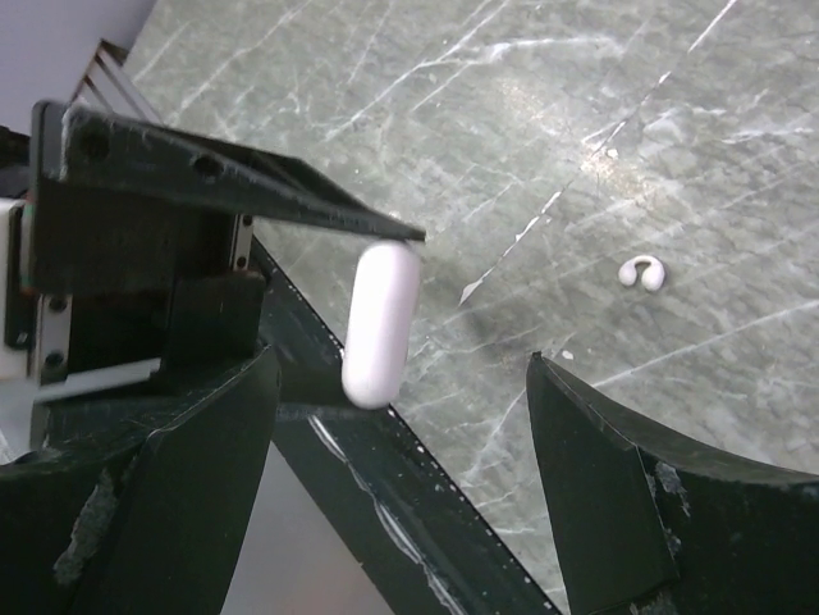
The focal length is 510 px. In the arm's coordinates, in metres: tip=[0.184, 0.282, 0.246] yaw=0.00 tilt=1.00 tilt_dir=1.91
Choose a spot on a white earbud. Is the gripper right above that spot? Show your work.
White earbud: pixel (653, 278)
Going straight down, the gripper lands at: (569, 344)
Error right in the picture ~ 0.056 m
Error up in the picture ~ 0.043 m
Picture right, in the arm's axes = (cos(yaw), sin(yaw)) = (cos(0.00), sin(0.00)) = (1.000, 0.000)
Picture up, in the arm's axes = (-sin(yaw), cos(yaw)) = (0.000, 1.000)
Move = error right * picture right + error up * picture up = 0.056 * (1.000, 0.000) + 0.043 * (0.000, 1.000) = (0.056, 0.043) m
Target = tip + move = (0.184, 0.282) + (0.056, 0.043) = (0.240, 0.325) m
Length of the move = sqrt(0.056**2 + 0.043**2) = 0.071 m
Lined up (within 0.02 m)? 0.071 >= 0.02, so no
